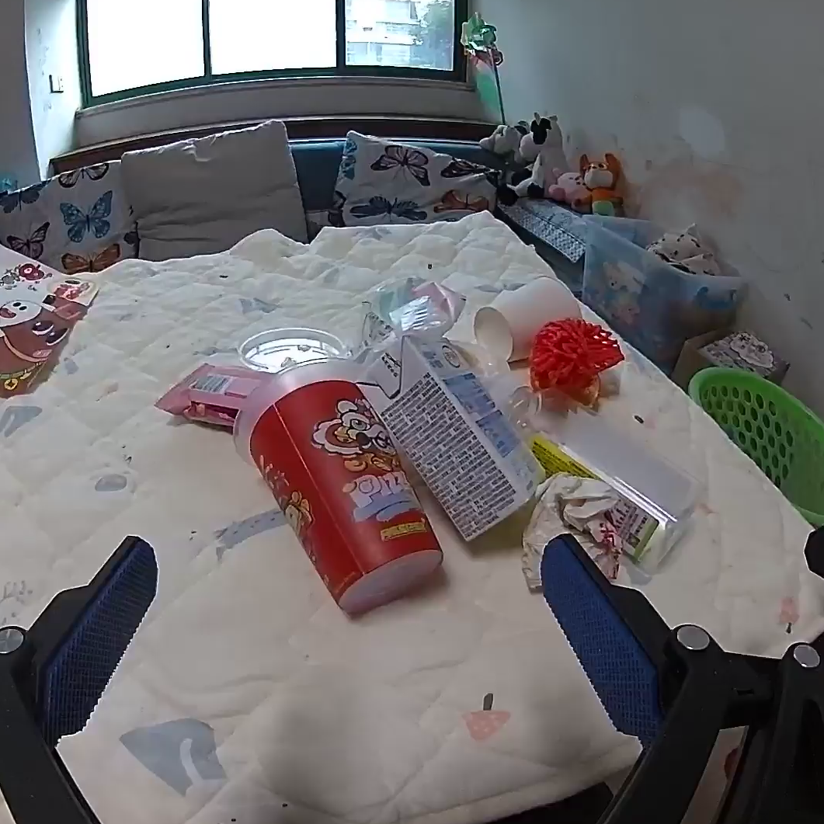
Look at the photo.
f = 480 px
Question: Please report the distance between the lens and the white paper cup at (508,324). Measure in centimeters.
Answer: approximately 37.9 centimeters

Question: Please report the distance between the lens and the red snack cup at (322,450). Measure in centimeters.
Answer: approximately 22.9 centimeters

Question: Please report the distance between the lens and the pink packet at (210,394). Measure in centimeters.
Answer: approximately 33.4 centimeters

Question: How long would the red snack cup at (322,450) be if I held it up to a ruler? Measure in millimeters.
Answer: approximately 131 millimeters

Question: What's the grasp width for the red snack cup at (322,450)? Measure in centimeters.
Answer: approximately 6.3 centimeters

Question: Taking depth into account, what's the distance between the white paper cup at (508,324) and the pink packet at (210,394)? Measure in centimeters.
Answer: approximately 24.3 centimeters

